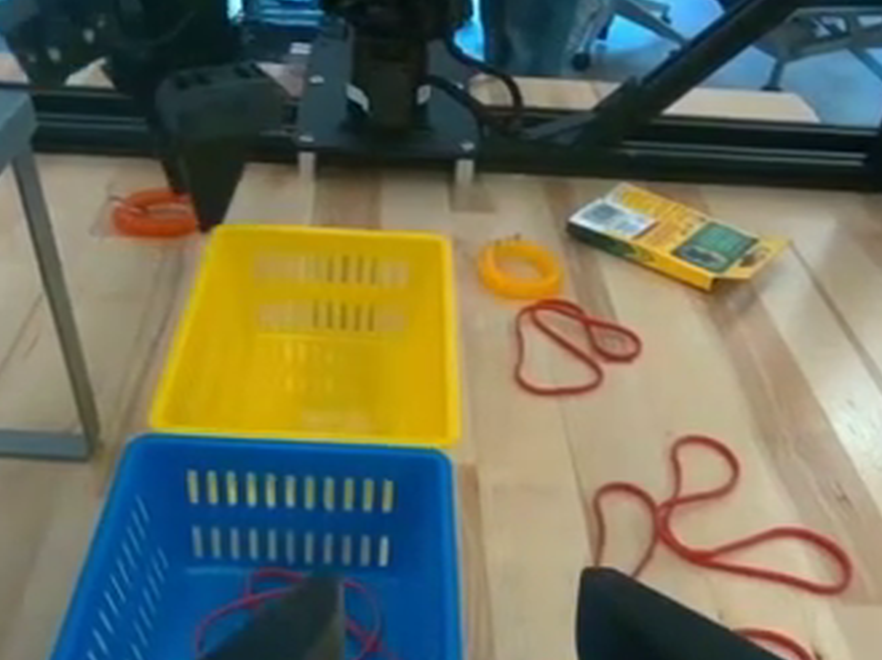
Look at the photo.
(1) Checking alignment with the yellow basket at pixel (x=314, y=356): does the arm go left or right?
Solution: Left
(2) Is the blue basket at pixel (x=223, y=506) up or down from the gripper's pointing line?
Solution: Down
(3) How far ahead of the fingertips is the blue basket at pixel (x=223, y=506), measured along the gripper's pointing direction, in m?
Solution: 0.196 m
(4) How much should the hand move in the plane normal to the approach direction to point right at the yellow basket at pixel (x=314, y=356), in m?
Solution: 0.051 m left, then 0.046 m down
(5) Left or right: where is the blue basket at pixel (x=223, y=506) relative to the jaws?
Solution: Left
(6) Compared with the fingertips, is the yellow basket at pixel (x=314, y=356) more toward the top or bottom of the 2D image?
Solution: Top
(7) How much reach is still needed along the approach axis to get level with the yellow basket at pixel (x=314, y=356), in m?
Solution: 0.332 m
